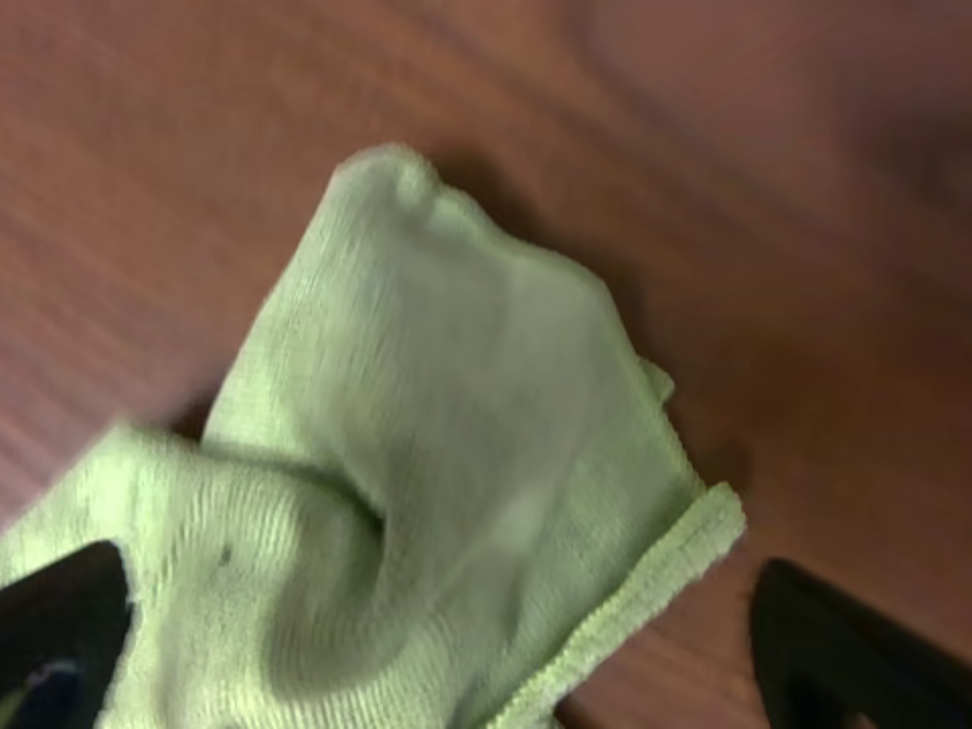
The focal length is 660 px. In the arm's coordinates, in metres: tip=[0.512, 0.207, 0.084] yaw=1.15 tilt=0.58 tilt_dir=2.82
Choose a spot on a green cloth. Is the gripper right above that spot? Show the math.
Green cloth: pixel (434, 515)
Spot straight below the gripper: (457, 534)
Error right in the image ≈ -0.007 m
Error up in the image ≈ 0.005 m
Image right, in the arm's axes = (cos(yaw), sin(yaw)) = (cos(1.15), sin(1.15)) = (0.408, 0.913)
Image up, in the arm's axes = (-sin(yaw), cos(yaw)) = (-0.913, 0.408)
Move = error right * image right + error up * image up = -0.007 * (0.408, 0.913) + 0.005 * (-0.913, 0.408) = (-0.007, -0.004) m
Target = tip + move = (0.512, 0.207) + (-0.007, -0.004) = (0.505, 0.203) m
Length of the move = sqrt((-0.007)^2 + (-0.004)^2) = 0.008 m
Lined up (within 0.02 m)? 0.008 < 0.02, so yes
